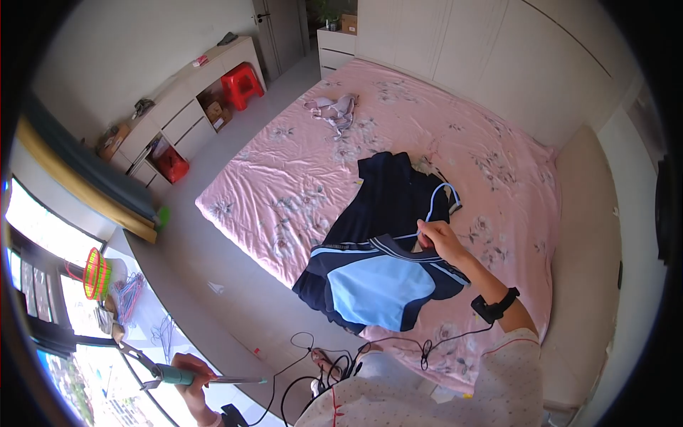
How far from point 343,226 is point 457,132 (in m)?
1.025

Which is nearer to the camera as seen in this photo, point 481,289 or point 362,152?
point 481,289

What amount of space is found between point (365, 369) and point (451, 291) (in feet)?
1.205

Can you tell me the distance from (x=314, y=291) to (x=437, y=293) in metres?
0.530

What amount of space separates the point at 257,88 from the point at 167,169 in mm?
1286

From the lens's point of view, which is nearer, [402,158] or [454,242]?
[454,242]

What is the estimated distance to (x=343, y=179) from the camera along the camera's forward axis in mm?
1108

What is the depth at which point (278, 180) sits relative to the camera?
112.8cm

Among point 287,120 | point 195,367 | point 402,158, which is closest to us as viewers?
point 195,367

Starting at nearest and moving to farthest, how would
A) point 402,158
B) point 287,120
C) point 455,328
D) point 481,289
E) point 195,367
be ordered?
point 195,367
point 481,289
point 455,328
point 402,158
point 287,120

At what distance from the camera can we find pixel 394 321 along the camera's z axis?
0.769 meters

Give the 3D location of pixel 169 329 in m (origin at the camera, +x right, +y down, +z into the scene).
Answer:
(-0.948, 0.660, 0.802)

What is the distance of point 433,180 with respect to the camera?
108.4cm

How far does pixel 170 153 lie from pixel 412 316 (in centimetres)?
227.3

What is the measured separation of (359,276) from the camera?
1.611 feet

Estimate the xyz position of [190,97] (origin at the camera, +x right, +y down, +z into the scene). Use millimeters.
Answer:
(-1327, -1010, 1422)

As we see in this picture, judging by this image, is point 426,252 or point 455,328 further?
point 455,328

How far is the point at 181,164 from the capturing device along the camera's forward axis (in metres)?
1.651

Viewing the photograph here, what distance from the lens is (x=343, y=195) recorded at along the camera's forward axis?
1079mm

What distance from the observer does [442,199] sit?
3.363 ft

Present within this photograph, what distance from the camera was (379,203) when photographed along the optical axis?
102.7 cm

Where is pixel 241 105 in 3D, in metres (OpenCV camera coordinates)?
(-1.066, -1.143, 2.019)

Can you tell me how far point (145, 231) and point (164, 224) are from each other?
23.8cm
